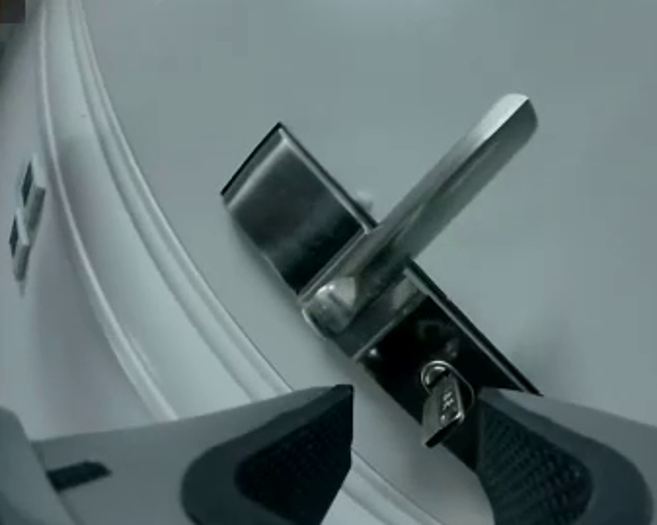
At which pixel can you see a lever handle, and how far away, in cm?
(437,200), 10.2 cm

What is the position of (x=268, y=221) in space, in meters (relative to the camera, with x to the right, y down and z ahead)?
(-0.041, -0.027, 0.202)

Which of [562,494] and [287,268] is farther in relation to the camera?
[287,268]

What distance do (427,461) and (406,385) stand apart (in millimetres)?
67

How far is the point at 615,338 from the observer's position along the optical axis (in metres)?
0.12

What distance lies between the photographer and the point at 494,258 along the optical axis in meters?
0.15

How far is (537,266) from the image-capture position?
0.14m

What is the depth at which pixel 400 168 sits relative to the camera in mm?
173

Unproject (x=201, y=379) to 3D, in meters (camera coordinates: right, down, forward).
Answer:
(-0.103, 0.091, 0.231)

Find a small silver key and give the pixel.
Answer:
(441, 399)

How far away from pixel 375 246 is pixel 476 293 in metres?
0.09

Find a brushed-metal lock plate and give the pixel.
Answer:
[283, 200]

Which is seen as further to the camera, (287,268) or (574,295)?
(287,268)

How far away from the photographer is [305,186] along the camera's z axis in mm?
188

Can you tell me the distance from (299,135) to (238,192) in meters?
0.06

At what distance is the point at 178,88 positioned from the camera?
9.91 inches

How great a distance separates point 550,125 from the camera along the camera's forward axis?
132 mm

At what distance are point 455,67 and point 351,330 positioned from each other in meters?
0.18

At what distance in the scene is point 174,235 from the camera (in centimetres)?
25.4

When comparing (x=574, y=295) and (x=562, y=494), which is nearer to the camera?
(x=562, y=494)
